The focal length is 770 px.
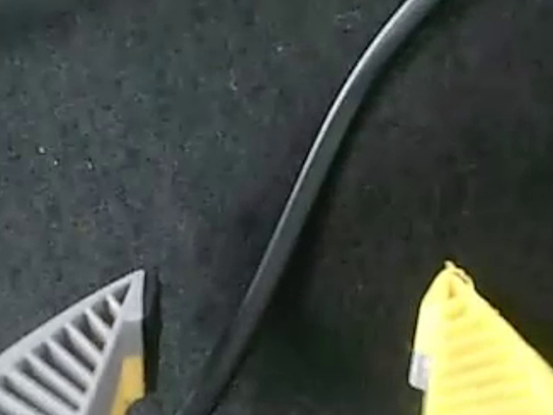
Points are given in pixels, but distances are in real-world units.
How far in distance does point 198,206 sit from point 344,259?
0.03m

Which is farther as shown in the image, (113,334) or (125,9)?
(125,9)

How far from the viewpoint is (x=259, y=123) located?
14.3 centimetres

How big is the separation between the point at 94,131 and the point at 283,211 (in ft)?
0.14

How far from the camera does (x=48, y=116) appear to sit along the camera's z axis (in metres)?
0.15

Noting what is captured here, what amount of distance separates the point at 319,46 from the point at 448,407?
69 millimetres

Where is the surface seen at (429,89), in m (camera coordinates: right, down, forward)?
(0.026, -0.020, 0.137)

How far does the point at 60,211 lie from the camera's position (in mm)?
151

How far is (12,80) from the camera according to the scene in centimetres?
15.4

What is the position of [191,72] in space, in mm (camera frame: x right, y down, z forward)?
(-16, -26, 146)

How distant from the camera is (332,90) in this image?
14.1 centimetres

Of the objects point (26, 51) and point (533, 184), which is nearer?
point (533, 184)

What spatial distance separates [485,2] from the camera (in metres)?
0.14

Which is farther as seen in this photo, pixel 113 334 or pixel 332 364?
pixel 332 364

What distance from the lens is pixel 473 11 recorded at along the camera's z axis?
13.6cm

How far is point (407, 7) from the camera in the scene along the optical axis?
0.447 ft

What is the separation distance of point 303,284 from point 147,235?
0.103 ft

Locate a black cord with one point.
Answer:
[341,118]
